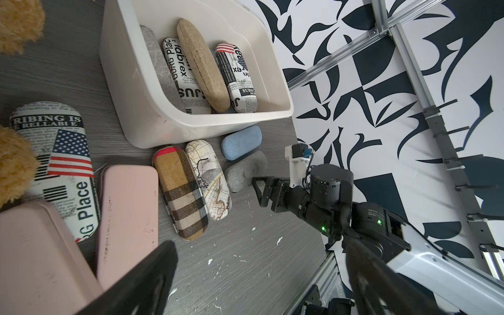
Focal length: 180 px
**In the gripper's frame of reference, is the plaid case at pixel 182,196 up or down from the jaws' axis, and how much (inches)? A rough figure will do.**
4 in down.

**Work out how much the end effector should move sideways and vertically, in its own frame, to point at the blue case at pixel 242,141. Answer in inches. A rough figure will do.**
1 in left and 4 in down.

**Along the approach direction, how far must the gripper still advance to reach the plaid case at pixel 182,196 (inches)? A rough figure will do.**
About 7 in.

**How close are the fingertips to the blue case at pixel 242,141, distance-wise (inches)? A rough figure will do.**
About 14 in.

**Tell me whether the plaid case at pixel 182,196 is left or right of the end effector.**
Left.

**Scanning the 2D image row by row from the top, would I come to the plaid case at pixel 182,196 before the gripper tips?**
Yes.

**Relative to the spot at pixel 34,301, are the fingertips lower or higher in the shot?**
Higher.

